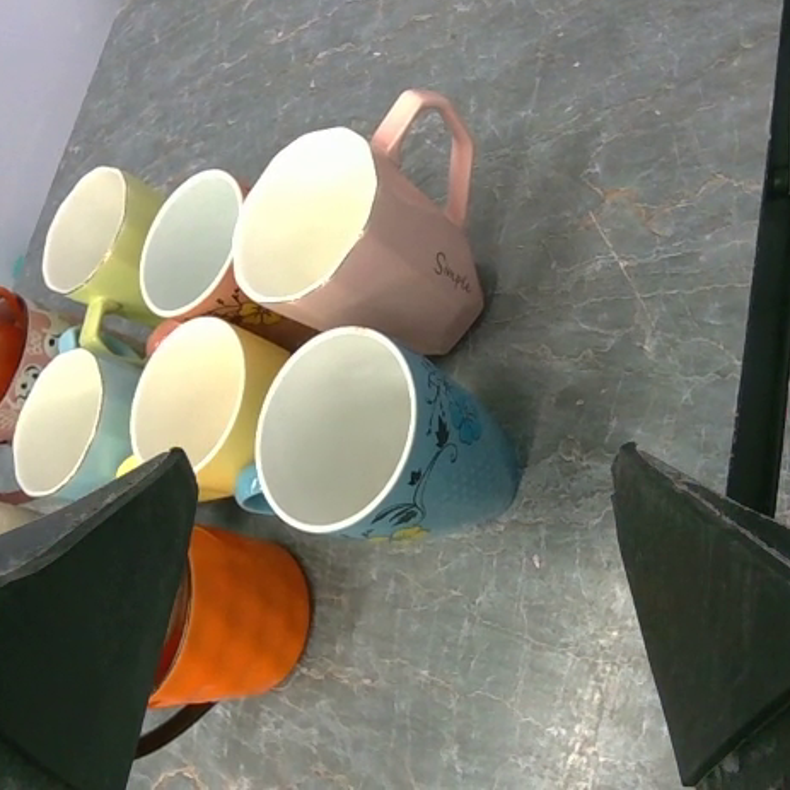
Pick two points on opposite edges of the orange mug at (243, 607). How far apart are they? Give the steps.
Actual size ≈ 7.8 cm
Opposite edges: (220, 698), (261, 542)
Size in pixels = √((261 - 220)² + (698 - 542)²) = 161 px
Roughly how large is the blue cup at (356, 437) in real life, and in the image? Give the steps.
Actual size ≈ 11.9 cm
Opposite edges: (265, 401), (513, 499)
Size in pixels = √((513 - 265)² + (499 - 401)²) = 267 px
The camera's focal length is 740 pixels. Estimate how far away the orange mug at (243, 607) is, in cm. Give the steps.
Distance = focal length × actual size / size in pixels = 740 × 7.8 / 161 = 35.9 cm
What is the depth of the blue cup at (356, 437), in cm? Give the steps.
Distance = focal length × actual size / size in pixels = 740 × 11.9 / 267 = 33.0 cm
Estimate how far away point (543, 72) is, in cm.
40.9
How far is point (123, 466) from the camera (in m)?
0.370
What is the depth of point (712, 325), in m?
0.314
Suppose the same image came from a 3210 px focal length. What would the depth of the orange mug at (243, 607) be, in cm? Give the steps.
Distance = focal length × actual size / size in pixels = 3210 × 7.8 / 161 = 155.5 cm
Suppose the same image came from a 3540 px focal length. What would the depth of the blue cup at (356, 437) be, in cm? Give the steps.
Distance = focal length × actual size / size in pixels = 3540 × 11.9 / 267 = 157.8 cm
